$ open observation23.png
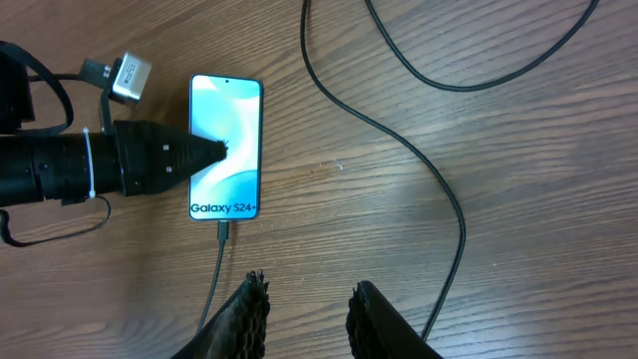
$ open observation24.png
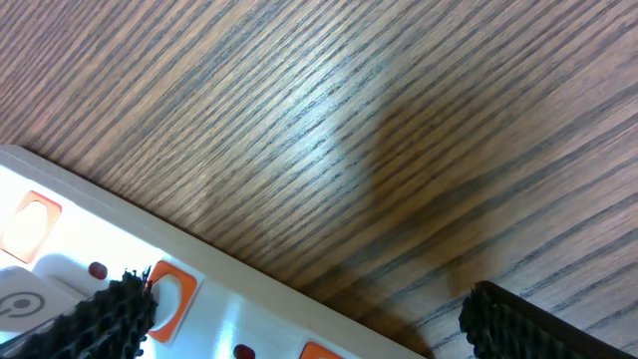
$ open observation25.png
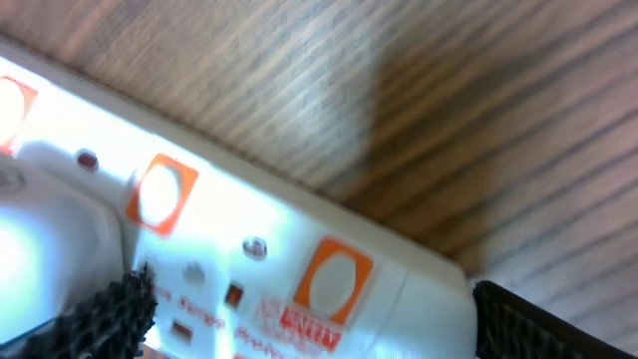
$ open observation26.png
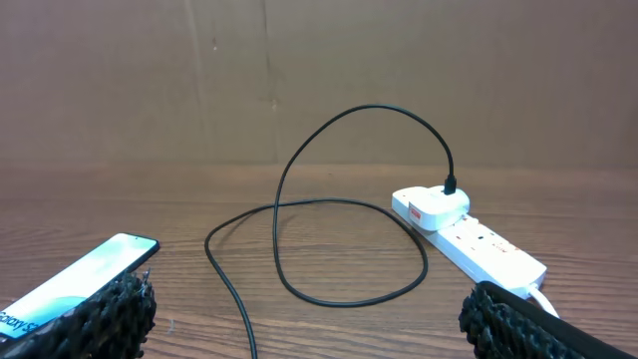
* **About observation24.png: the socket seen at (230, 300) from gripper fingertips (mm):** 26
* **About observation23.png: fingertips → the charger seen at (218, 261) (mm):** 332
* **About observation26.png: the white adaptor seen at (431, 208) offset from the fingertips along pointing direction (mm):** 256
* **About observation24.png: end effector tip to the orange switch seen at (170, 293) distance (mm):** 45
